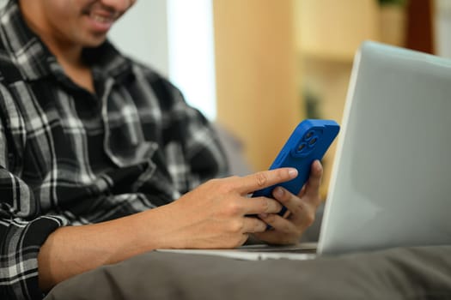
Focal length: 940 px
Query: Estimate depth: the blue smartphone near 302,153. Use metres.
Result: Around 1.24 m
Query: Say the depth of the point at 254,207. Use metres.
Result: Around 1.24 m
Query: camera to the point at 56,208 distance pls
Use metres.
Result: Around 1.40 m
